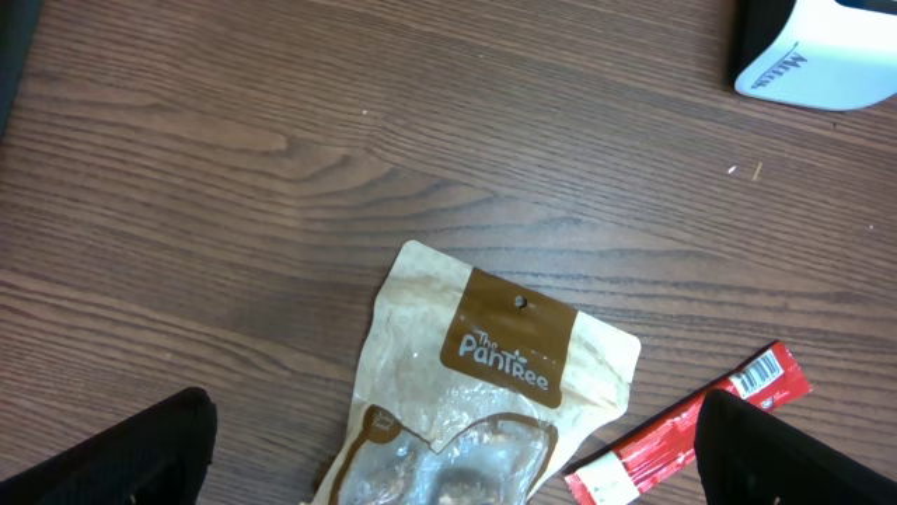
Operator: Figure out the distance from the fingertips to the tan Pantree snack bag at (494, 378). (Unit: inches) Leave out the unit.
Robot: 6.1
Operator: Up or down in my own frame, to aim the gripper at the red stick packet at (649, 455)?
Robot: down
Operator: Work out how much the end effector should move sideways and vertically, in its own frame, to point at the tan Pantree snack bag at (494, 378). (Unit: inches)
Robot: right 1.0 / down 3.8
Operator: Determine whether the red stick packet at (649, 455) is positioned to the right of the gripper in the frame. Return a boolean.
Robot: True
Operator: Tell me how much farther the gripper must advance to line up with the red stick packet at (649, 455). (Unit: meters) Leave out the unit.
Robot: 0.117
